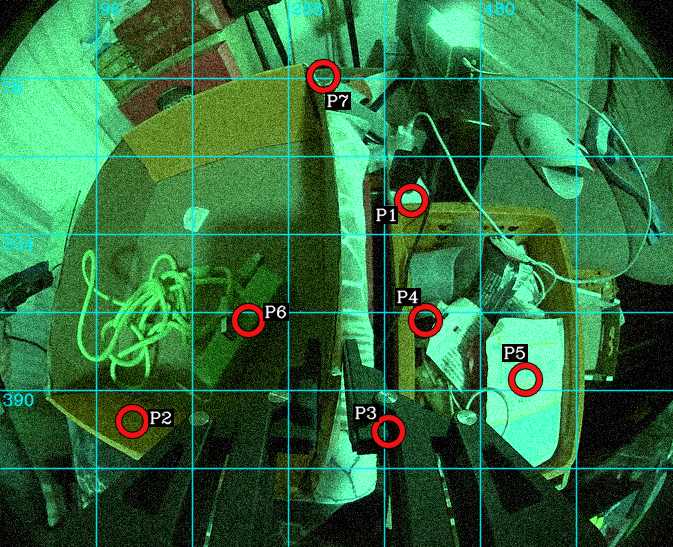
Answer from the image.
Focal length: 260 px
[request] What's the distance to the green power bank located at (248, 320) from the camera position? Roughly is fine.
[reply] 7 in
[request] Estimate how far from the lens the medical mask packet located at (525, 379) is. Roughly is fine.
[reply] 8 in
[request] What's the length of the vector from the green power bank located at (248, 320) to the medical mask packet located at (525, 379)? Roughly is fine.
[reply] 11 in
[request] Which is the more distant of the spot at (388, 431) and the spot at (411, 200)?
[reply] the spot at (411, 200)
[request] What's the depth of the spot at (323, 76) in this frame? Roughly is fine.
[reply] 21 in
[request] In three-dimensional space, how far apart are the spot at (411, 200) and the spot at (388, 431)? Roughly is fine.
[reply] 16 in
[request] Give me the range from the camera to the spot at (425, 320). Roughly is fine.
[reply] 10 in
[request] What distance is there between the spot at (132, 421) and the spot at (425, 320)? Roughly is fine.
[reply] 11 in
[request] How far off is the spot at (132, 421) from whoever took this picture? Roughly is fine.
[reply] 5 in
